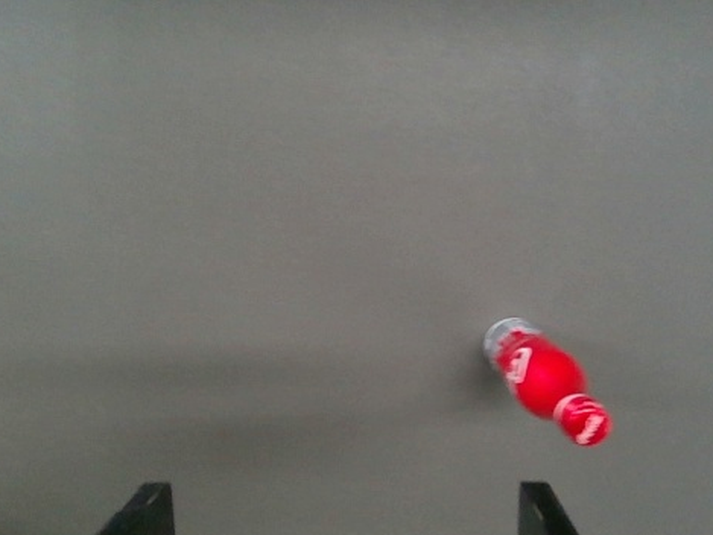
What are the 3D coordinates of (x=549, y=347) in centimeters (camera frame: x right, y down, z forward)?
(14.5, 6.0, 43.2)

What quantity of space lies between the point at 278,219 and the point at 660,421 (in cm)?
40.7

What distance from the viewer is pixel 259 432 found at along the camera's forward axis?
536 mm

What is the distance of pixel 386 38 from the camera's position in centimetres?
49.6

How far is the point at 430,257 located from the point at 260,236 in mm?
150

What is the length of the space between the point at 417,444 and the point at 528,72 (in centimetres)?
34.8

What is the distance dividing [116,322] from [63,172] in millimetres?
135

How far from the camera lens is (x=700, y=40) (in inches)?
19.74

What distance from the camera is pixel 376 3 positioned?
493mm

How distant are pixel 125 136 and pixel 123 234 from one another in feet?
0.27

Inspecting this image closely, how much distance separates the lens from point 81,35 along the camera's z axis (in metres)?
0.49

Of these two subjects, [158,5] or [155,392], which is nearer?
[158,5]

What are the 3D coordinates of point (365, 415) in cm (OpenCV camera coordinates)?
(0.9, 13.7, 53.7)

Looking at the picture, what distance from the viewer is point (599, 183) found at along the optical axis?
514mm

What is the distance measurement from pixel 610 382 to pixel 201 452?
0.39 meters

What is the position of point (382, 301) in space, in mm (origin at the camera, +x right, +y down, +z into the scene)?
(23, 31, 523)

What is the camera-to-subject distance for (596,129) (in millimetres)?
509

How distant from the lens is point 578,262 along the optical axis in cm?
52.3

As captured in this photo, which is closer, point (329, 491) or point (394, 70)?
point (394, 70)

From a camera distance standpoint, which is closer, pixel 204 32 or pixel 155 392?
pixel 204 32

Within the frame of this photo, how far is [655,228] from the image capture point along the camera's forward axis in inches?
20.49
